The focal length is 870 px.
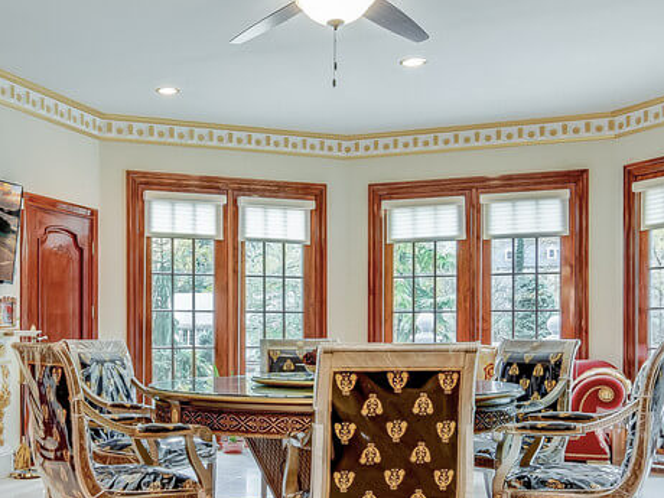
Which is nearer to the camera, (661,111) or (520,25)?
(520,25)

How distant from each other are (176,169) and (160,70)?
160 centimetres

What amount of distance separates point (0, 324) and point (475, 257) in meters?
4.11

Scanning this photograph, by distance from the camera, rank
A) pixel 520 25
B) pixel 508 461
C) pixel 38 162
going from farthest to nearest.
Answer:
pixel 38 162 → pixel 520 25 → pixel 508 461

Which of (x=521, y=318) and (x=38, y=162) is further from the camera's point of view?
(x=521, y=318)

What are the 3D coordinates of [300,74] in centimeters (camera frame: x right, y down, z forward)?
(-24, -120, 615)

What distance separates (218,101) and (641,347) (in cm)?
388

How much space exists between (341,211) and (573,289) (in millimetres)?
2137

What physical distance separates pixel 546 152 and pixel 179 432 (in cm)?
533

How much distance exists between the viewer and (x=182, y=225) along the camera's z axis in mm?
7528

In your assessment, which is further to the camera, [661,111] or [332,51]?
[661,111]

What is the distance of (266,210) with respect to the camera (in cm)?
791

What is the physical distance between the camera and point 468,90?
6700 millimetres

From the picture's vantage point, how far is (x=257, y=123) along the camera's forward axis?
768cm

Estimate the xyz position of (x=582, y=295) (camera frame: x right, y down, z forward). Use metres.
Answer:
(2.05, 0.41, 7.51)

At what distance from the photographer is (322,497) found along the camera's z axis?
2700mm

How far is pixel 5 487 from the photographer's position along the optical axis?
5429 mm

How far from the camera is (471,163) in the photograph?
789 centimetres

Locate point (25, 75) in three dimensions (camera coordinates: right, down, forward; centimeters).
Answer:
(-221, -123, 612)

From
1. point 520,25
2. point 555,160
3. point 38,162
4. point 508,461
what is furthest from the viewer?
point 555,160

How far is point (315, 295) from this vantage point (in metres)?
8.02

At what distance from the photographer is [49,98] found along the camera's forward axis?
6541 millimetres

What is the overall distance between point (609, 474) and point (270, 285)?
4.78 meters
